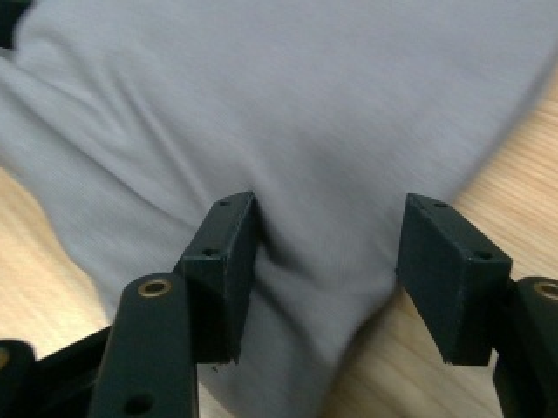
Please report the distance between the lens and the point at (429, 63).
14.6 cm
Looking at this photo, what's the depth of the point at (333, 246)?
10.3 cm
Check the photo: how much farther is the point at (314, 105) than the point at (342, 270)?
3.8 cm
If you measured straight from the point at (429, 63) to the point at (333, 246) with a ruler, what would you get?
9.2 cm
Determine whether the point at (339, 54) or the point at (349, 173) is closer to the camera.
the point at (349, 173)
